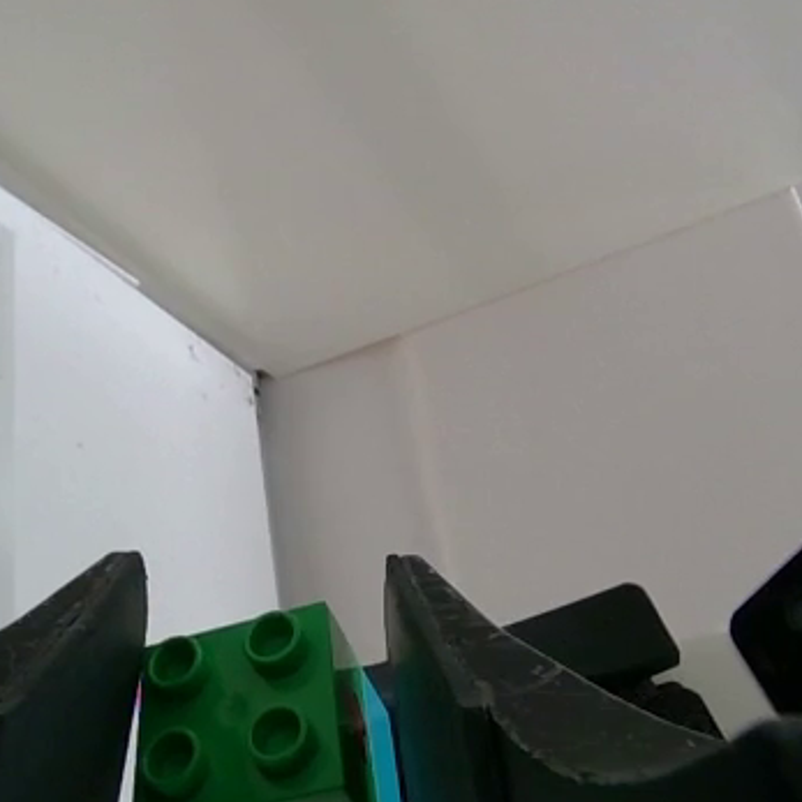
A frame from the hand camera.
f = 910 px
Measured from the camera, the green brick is 122 mm away.
